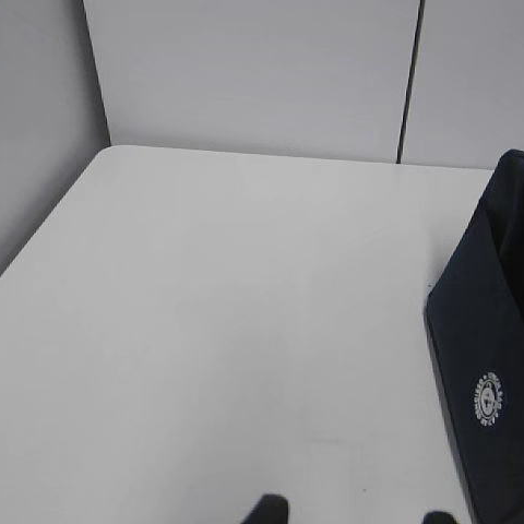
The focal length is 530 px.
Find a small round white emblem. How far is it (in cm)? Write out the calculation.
Location: (488, 401)
Edges: (487, 372), (487, 426)
Span in pixels = 426 - 372 = 54 px
Physical span ≈ 3.3 cm
Depth = focal length × physical span / span in pixels = 530 × 3.3 / 54 = 32.4 cm
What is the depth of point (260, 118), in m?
0.62
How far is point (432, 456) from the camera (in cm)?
36.9
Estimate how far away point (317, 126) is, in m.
0.63
